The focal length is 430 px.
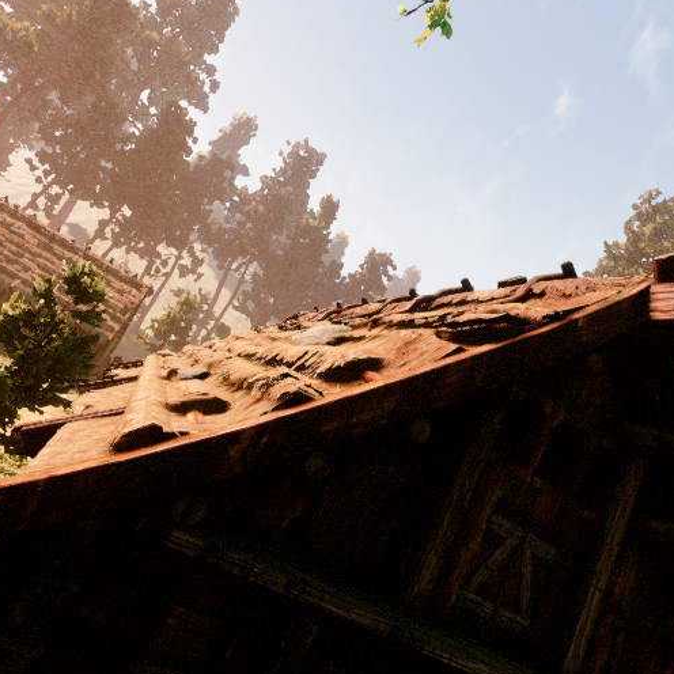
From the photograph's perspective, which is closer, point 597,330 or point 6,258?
point 597,330

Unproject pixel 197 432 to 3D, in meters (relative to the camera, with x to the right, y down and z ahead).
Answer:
(-0.98, 0.66, 3.01)

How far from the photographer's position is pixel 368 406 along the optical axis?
3360 mm

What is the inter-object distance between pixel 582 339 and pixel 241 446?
3308 mm

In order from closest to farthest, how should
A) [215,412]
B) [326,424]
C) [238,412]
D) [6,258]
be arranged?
[326,424]
[238,412]
[215,412]
[6,258]

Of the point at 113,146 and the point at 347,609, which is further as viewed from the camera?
the point at 113,146

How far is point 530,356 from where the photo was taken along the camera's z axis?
13.1 ft

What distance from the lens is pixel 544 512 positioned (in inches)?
189

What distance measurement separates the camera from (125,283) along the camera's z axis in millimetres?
30349

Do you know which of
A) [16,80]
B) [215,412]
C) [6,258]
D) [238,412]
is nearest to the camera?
[238,412]

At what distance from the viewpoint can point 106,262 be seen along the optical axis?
98.6ft

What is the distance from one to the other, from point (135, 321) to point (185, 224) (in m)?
19.8

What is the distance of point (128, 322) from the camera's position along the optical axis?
33.2 metres

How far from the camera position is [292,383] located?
11.2 ft

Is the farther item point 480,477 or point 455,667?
point 480,477

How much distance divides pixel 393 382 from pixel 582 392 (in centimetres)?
278

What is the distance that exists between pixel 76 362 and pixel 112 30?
61.4 meters

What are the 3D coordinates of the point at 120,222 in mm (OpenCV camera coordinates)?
(-29161, -15441, 55886)

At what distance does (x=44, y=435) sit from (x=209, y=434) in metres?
2.49

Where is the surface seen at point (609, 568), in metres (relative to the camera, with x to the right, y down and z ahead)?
(2.88, 2.45, 4.97)

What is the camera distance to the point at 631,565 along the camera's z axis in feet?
17.4

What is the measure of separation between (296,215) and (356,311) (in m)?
69.2

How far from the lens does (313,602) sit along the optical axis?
10.7 feet
